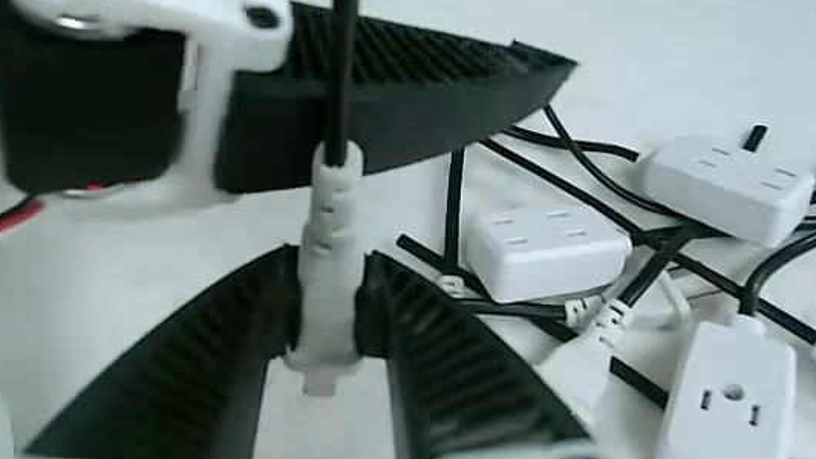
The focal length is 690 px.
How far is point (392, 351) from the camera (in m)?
0.104
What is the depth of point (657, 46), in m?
0.343
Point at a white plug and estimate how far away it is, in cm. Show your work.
Position in the image: (325, 292)
Opposite edges: (297, 266), (362, 270)
Apparent span = √((362 − 297)² + (270 − 266)²) = 65 px
Actual span ≈ 1.1 cm
Depth = focal length × actual span / apparent span = 690 × 1.1 / 65 = 11.7 cm
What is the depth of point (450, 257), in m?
0.258
